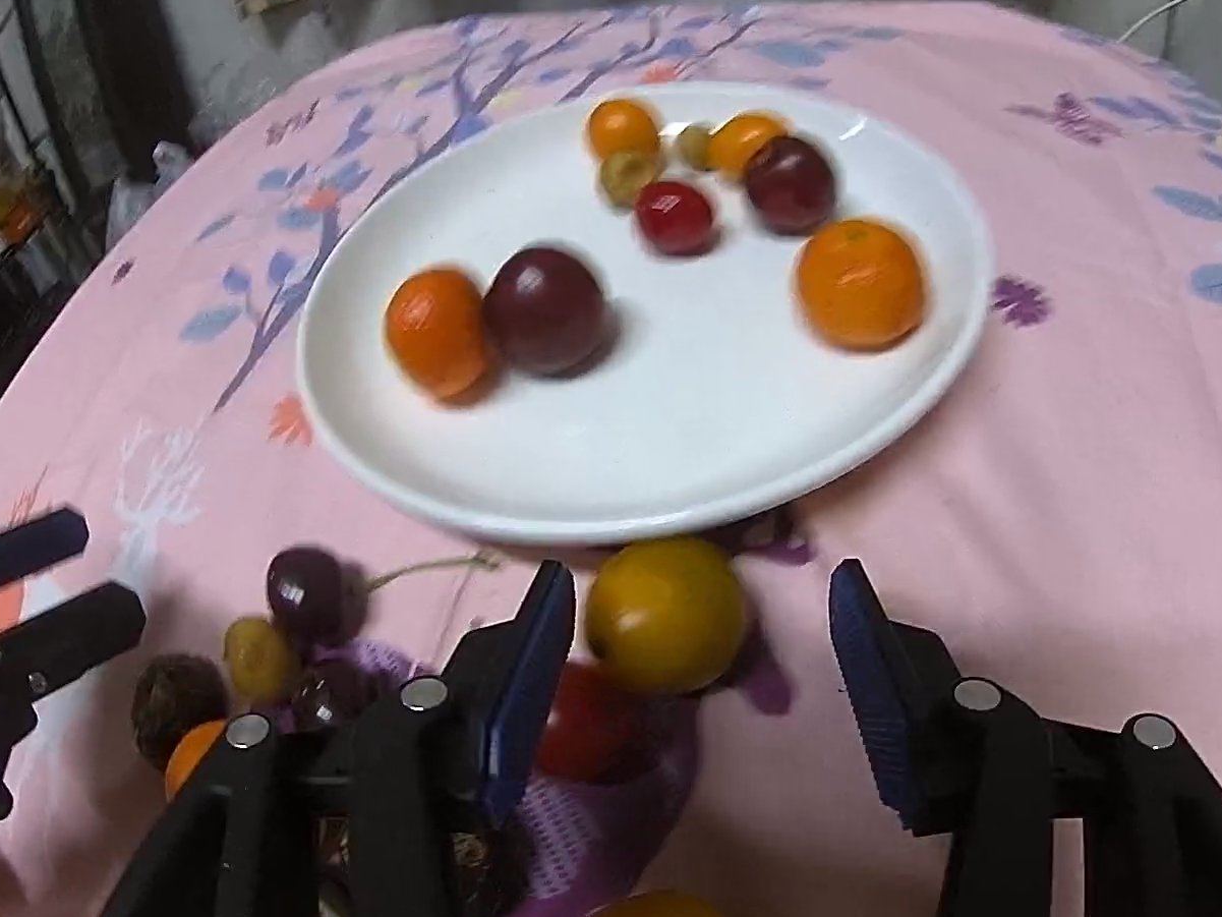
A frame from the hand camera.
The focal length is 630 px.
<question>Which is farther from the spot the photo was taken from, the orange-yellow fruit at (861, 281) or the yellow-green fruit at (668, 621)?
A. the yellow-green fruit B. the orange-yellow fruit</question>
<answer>B</answer>
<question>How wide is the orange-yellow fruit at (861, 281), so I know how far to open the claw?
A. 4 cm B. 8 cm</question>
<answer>A</answer>
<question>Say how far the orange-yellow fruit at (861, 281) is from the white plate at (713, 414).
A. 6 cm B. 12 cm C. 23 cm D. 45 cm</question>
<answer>A</answer>
